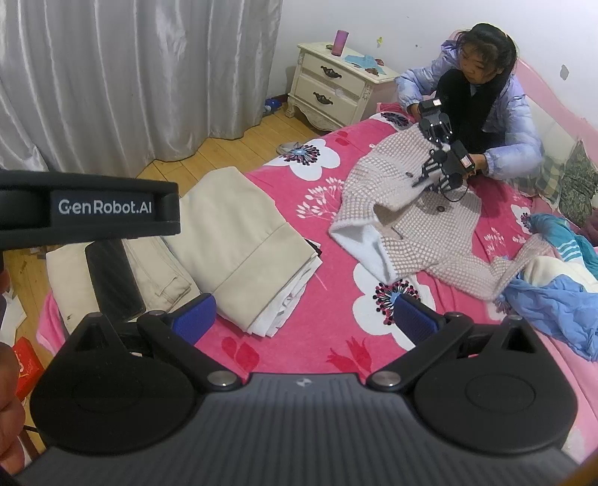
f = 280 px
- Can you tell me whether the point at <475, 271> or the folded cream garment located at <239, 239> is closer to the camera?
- the folded cream garment located at <239, 239>
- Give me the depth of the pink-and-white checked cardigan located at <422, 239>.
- 73.1 centimetres
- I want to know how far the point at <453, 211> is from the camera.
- 84.1 centimetres
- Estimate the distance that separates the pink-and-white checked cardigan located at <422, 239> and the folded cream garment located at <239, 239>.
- 50.2 centimetres
